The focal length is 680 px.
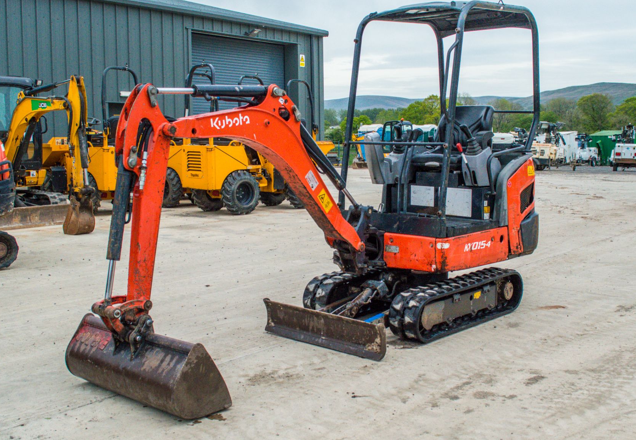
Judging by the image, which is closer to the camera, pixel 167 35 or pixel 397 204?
pixel 397 204

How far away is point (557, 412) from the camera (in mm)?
4284

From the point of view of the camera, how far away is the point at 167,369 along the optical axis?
4.21 meters

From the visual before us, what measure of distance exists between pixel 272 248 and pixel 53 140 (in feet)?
23.5

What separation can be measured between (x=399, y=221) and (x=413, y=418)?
2.38 metres

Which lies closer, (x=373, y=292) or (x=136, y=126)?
(x=136, y=126)

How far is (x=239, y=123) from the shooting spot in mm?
4897

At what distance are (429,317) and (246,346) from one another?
60.1 inches

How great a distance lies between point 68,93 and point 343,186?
7.80 m

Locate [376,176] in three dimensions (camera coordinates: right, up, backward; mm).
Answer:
(581, 431, -6811)

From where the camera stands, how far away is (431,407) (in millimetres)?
4367

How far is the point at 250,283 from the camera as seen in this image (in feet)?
26.2

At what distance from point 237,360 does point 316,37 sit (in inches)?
844

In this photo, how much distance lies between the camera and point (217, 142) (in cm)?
1500

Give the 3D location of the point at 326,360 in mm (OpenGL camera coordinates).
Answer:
(64, -1081, -5287)

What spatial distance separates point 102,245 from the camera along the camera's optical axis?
10.6 meters

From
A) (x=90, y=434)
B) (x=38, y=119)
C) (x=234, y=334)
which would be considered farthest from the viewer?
(x=38, y=119)

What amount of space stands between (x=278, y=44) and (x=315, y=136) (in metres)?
5.08

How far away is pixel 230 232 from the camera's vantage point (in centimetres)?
1202

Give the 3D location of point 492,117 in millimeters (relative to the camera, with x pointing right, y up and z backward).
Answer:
(1743, 1030, -6866)

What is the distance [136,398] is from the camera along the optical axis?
4374 millimetres

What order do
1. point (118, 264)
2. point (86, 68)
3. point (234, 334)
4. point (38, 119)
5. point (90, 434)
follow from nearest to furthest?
point (90, 434) → point (234, 334) → point (118, 264) → point (38, 119) → point (86, 68)

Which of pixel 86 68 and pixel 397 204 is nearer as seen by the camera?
pixel 397 204
